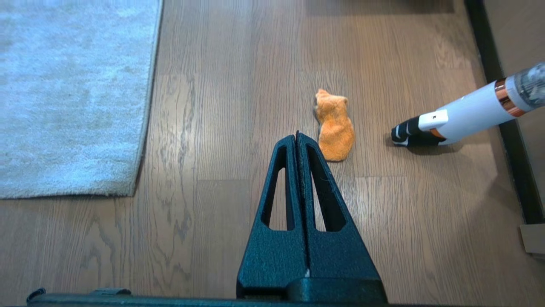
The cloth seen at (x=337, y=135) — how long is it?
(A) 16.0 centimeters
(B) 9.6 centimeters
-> (A) 16.0 centimeters
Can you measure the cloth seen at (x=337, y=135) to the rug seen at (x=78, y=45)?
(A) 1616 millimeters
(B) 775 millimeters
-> (B) 775 millimeters
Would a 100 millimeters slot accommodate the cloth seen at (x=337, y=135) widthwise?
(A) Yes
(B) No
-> (A) Yes
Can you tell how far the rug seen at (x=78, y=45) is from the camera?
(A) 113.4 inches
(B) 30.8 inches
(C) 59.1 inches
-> (B) 30.8 inches
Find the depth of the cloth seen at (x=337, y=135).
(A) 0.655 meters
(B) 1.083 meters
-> (A) 0.655 meters
